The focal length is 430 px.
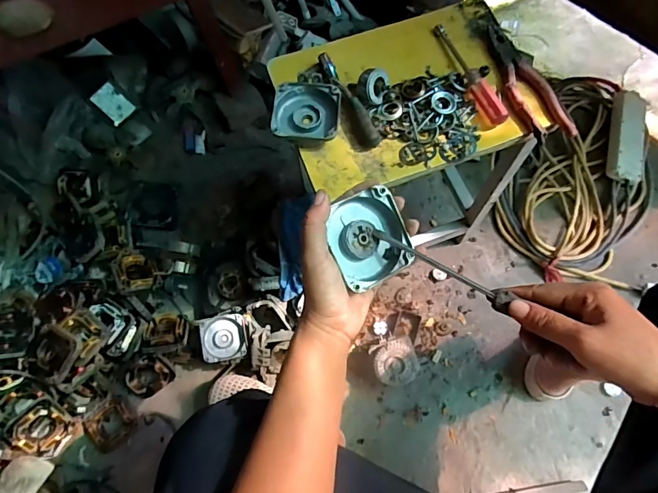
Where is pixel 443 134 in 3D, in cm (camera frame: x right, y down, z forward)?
(14.5, -14.1, 54.1)

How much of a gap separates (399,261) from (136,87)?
98.2 cm

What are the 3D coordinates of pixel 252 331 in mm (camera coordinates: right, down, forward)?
(-147, 166, 849)

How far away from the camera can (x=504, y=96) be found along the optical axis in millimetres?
552

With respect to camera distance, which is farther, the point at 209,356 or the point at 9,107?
the point at 9,107

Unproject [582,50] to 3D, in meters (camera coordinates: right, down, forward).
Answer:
(0.711, -0.550, 1.184)

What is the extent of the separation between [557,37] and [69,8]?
1220 mm

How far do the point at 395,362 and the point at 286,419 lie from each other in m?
0.476

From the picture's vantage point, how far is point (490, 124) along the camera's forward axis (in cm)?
54.8

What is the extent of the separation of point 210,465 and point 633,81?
135.2cm

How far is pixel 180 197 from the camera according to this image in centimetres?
101.5

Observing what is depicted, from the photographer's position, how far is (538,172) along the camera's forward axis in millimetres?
985

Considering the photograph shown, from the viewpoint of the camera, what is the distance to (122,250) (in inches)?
36.47

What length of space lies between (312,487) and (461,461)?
56.8 centimetres

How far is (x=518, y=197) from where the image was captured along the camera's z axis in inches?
38.27

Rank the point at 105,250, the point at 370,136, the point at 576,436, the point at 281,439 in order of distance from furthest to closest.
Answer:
the point at 105,250
the point at 576,436
the point at 370,136
the point at 281,439

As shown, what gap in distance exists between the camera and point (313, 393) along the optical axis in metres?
0.358

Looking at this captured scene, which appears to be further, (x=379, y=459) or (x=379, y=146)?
(x=379, y=459)

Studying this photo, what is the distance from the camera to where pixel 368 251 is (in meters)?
0.405

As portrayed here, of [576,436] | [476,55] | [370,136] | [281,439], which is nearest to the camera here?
[281,439]

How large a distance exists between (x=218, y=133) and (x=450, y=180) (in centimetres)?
57.6

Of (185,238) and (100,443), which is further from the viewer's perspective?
(185,238)

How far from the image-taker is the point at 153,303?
948 mm
